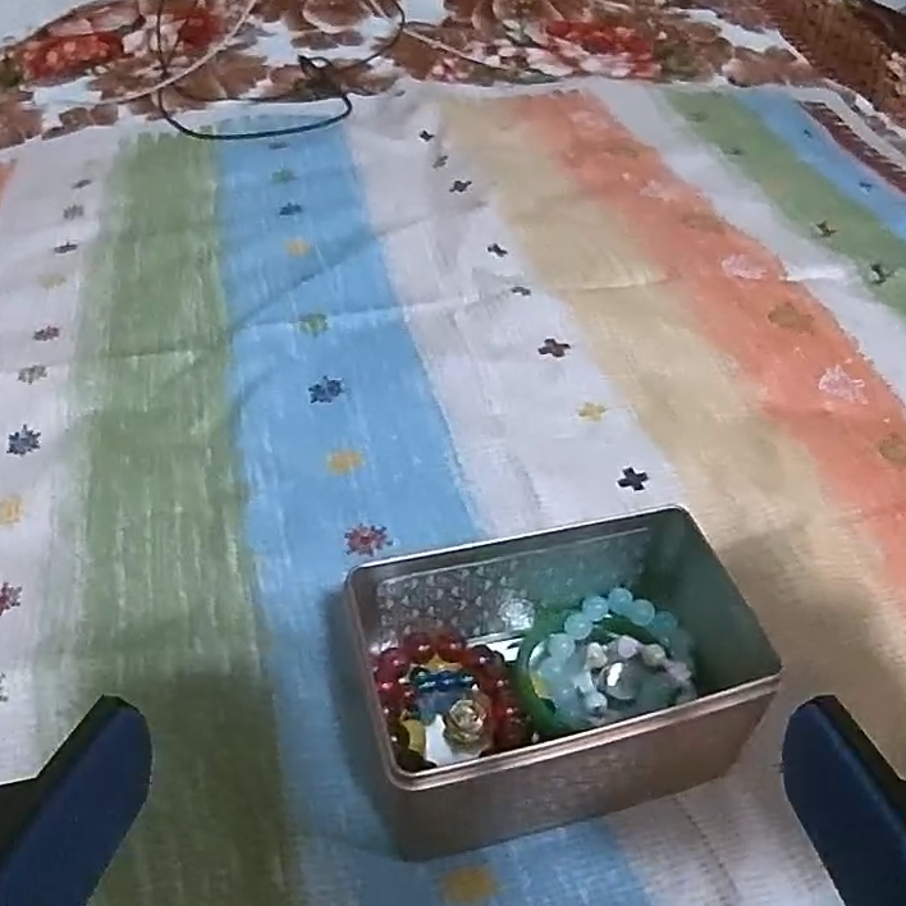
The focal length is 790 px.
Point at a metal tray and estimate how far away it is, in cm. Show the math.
Position in the image: (490, 589)
Opposite edges: (540, 532), (592, 815)
Size in pixels = √((592 - 540)² + (815 - 532)²) = 288 px
True size ≈ 11.2 cm
Distance from the camera = focal length · true size / size in pixels = 790 · 11.2 / 288 = 30.7 cm
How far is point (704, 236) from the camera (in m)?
0.606
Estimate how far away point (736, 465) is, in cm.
42.4
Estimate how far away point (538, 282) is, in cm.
53.7
